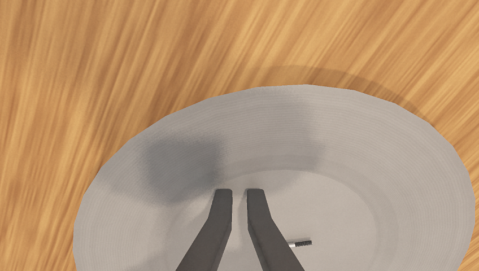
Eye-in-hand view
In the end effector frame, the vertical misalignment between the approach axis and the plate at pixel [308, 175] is 1.0 cm up.
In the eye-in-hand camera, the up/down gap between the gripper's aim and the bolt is 4.0 cm down.
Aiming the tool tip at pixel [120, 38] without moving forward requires 5.1 cm to the left and 8.0 cm up.
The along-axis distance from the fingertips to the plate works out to 0.6 cm.
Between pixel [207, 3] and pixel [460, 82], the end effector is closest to pixel [207, 3].
